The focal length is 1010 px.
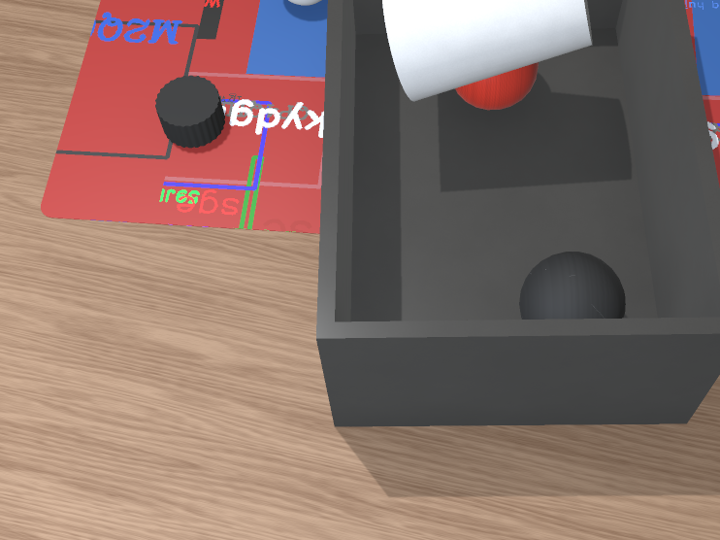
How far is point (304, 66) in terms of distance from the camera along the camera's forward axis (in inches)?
27.95

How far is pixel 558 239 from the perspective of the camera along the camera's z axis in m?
0.63

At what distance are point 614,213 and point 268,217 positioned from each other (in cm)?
22.0

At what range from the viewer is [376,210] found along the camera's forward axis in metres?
0.65

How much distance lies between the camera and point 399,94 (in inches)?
27.17

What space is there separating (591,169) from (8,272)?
37.8cm

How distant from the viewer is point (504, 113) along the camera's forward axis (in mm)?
678

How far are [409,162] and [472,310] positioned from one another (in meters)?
0.11

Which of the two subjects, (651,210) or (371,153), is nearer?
(651,210)

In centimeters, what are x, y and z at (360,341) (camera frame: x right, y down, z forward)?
(0.0, 3.4, 47.8)

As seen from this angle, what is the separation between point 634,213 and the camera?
0.64 meters

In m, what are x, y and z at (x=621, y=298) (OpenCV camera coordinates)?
(0.145, 0.016, 0.558)

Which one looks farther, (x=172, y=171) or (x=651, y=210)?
(x=172, y=171)

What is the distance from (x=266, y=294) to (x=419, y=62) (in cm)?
16.9

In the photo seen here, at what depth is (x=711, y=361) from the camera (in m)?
0.49

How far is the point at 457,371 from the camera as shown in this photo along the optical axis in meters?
0.51

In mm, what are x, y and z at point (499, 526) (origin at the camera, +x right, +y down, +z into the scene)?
(76, 139, 549)

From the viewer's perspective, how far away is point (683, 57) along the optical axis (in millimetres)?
545

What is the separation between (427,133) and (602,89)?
0.12 meters

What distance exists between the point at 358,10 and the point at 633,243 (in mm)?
246
